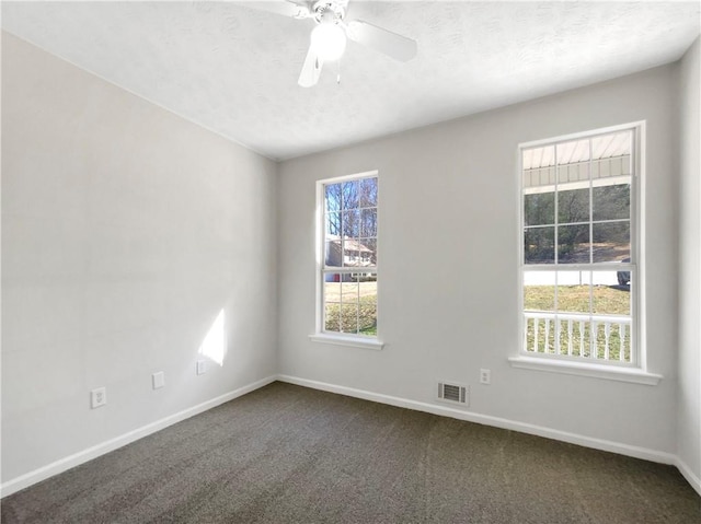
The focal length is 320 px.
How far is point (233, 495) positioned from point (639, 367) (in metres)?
2.75

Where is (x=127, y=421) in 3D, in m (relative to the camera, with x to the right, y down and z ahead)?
(-1.64, 1.18, 2.33)

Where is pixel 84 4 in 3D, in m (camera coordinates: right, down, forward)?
(-1.35, -1.31, 1.61)

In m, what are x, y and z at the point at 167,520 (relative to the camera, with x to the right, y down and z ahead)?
(-0.94, 1.32, 1.62)

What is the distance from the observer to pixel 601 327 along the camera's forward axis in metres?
2.49

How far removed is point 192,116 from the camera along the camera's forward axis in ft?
8.98

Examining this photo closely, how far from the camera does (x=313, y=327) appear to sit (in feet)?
11.5

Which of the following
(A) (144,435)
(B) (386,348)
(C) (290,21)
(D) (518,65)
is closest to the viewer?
(C) (290,21)

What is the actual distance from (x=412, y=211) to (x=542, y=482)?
7.06ft

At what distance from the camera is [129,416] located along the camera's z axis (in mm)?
2344

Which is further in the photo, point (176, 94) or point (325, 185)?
point (325, 185)

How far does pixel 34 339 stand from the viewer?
188cm

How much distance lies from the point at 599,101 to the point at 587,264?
1.17 meters

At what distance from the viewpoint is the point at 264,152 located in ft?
11.6

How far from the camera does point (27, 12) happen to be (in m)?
1.66

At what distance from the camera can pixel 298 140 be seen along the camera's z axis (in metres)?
3.21

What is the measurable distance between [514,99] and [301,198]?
2.22 meters

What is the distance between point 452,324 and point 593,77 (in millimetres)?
2053

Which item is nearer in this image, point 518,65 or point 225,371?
point 518,65

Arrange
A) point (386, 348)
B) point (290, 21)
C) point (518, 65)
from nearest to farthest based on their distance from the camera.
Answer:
point (290, 21)
point (518, 65)
point (386, 348)

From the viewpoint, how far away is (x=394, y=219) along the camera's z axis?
3.04 metres

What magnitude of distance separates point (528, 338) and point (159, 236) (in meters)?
3.21

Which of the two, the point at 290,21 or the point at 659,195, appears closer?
the point at 290,21
